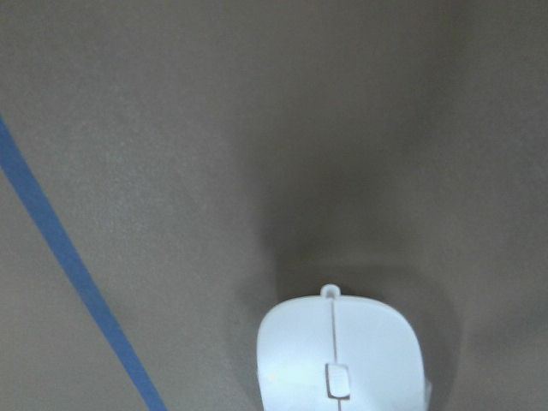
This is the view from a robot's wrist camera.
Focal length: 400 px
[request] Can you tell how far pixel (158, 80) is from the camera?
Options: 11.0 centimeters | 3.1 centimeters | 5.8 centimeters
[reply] 11.0 centimeters
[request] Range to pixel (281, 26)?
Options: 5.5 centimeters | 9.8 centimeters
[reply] 9.8 centimeters
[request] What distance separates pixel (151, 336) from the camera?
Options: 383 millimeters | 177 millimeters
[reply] 177 millimeters
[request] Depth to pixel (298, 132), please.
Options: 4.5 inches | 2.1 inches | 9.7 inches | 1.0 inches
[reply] 4.5 inches
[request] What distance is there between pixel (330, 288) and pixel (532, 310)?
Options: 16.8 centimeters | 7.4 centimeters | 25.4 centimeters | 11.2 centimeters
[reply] 7.4 centimeters
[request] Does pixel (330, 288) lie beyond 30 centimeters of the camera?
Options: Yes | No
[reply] No
